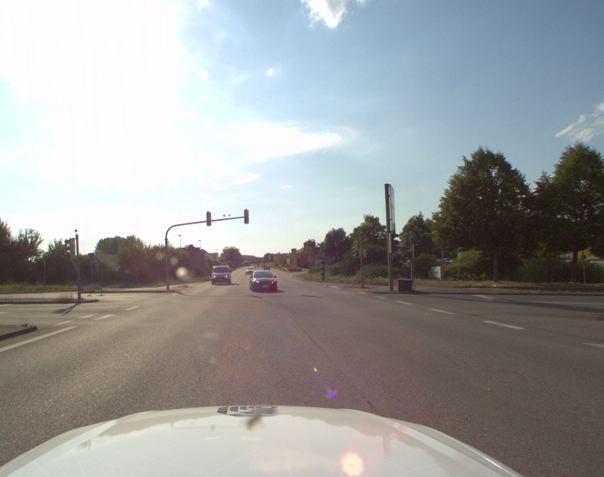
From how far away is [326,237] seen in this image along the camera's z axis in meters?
70.6

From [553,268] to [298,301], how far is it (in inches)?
1018

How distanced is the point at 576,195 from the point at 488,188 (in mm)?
5407

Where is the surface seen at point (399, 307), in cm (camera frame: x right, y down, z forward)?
(358, 266, 1482)

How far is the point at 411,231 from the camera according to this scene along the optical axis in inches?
2191

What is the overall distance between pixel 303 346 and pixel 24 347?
5.84 meters

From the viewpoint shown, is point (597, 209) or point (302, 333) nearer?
point (302, 333)

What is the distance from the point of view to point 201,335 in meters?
8.51

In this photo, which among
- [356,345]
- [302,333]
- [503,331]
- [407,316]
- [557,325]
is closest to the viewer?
[356,345]

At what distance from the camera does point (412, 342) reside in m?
7.85

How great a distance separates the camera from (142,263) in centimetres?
4534

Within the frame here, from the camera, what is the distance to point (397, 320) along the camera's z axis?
443 inches

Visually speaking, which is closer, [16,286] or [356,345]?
[356,345]

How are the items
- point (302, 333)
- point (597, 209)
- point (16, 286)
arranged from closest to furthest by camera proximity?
point (302, 333)
point (597, 209)
point (16, 286)

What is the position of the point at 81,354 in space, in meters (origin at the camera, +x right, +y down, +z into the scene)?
(-4.19, 2.16, 6.29)

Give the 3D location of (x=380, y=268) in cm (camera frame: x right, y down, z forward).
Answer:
(778, 321, 4046)

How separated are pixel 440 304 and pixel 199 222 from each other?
20.3 metres

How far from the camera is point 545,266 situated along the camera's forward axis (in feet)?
110

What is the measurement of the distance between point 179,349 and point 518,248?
88.0 feet

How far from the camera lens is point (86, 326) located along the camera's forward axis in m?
9.75

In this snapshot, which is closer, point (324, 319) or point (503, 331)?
point (503, 331)

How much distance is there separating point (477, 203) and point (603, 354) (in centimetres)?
2301

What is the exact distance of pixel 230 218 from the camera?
29.9m
